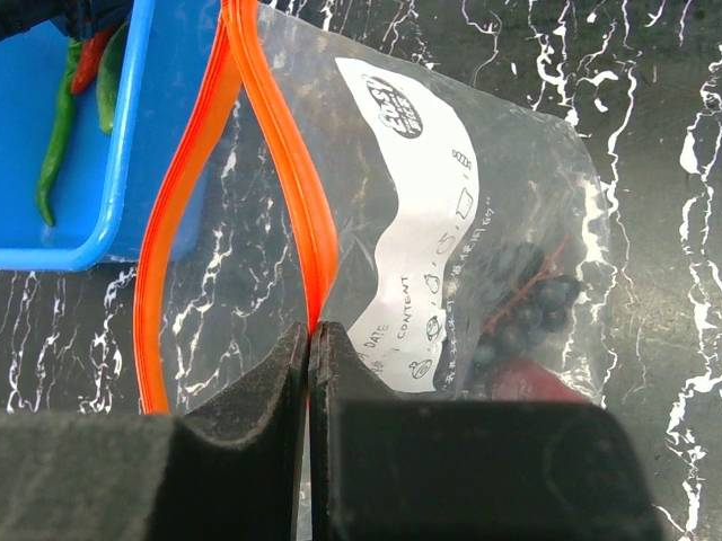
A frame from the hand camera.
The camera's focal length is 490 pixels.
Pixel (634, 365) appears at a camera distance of 30.4 cm.
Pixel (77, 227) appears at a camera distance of 54.2 cm.
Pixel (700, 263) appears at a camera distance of 30.0 cm.
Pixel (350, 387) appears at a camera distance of 9.3 cm.
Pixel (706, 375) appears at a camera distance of 28.8 cm.
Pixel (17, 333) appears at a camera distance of 56.4 cm.
